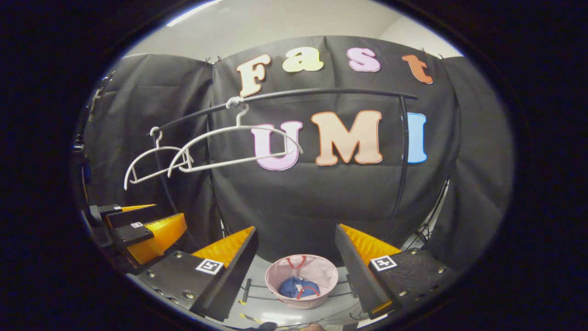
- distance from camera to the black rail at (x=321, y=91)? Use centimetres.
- About 31.9 centimetres.
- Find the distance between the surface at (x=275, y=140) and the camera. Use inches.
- About 31.9 inches.
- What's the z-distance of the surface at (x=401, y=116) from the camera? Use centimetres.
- About 56.5 centimetres.
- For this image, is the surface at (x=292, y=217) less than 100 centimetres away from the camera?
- Yes.
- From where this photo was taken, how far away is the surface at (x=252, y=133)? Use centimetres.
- About 84.4 centimetres.
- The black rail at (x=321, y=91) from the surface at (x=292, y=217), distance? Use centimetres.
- About 77.6 centimetres.
